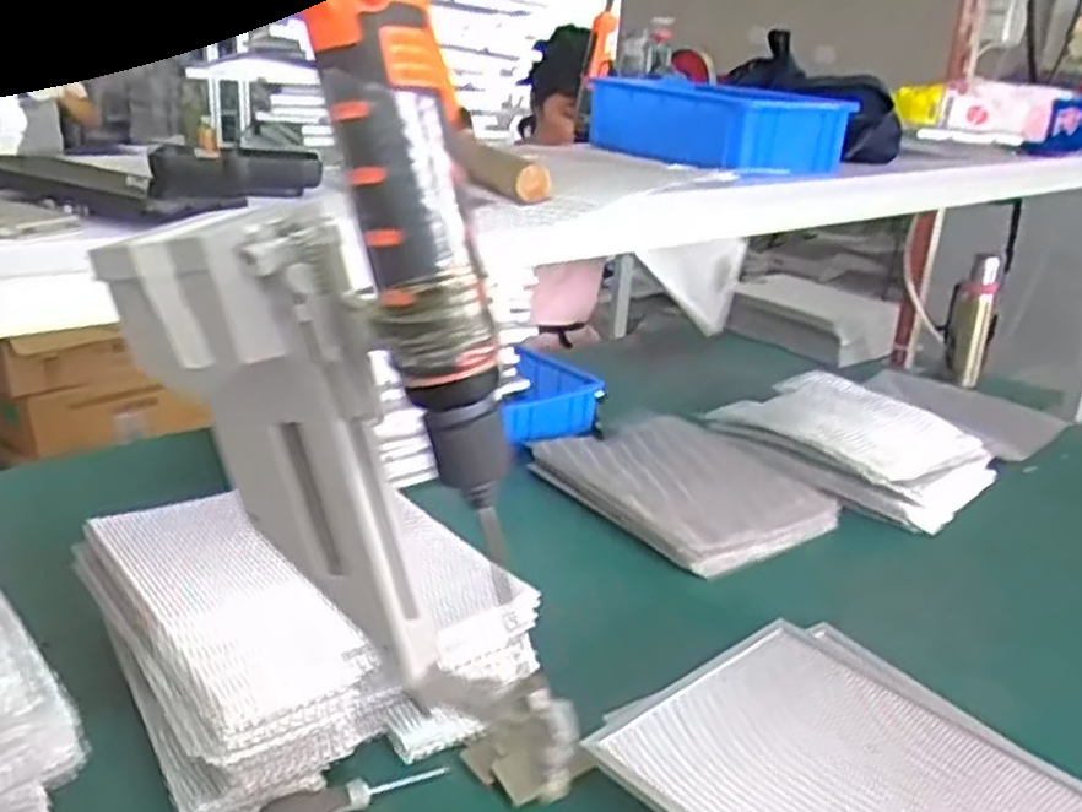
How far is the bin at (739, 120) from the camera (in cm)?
103.1
